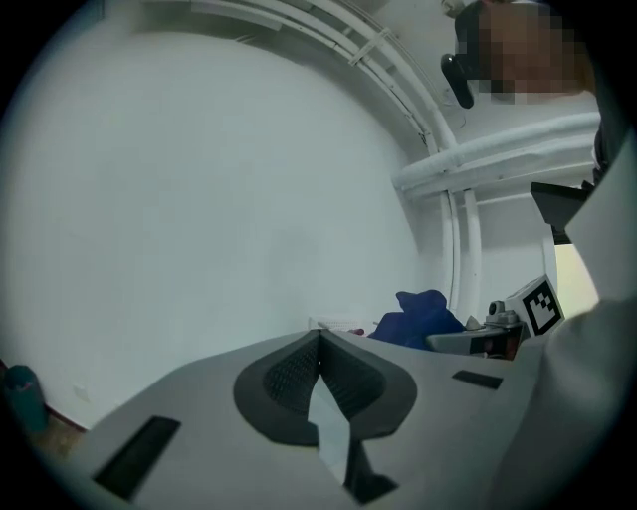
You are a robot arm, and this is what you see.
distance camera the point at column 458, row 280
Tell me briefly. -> From the lens, the point at column 458, row 280 is about 78.3 cm away.
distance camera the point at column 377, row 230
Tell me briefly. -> From the lens, the point at column 377, row 230 is about 89.5 cm away.
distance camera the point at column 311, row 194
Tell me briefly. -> From the lens, the point at column 311, row 194 is about 65.8 cm away.
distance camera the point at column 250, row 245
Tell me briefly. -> From the lens, the point at column 250, row 245 is about 51.5 cm away.
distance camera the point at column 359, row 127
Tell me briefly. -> From the lens, the point at column 359, row 127 is about 91.1 cm away.
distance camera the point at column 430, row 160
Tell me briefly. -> From the lens, the point at column 430, row 160 is about 79.2 cm away.
